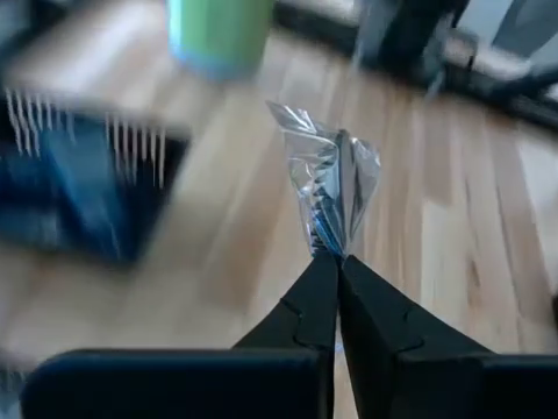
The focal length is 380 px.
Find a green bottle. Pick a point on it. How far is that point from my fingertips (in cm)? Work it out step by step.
Where the fingertips would meet: at (335, 279), depth ≈ 11.0 cm
Green bottle: at (219, 28), depth ≈ 36.5 cm
Ahead = object depth - fingertip depth = 36.5 - 11.0 = 25.5 cm
Right of the fingertips ≈ -8.9 cm
Down from the fingertips ≈ -19.9 cm
Distance = √(ahead² + right² + down²) = √(25.5² + (-8.9)² + (-19.9)²) = 33.5 cm
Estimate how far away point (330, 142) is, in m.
0.127
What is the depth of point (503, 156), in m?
0.456
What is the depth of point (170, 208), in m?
0.300
